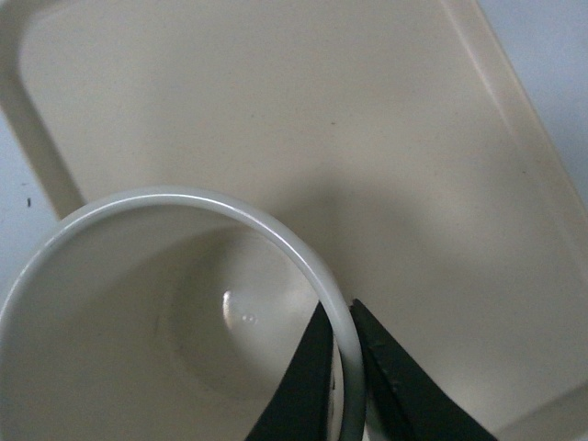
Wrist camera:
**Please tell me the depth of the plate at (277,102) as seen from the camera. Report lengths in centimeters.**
Depth: 18.6 centimeters.

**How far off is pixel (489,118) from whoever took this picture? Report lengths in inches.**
Close to 7.3 inches.

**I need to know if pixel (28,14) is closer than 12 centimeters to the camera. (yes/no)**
No.

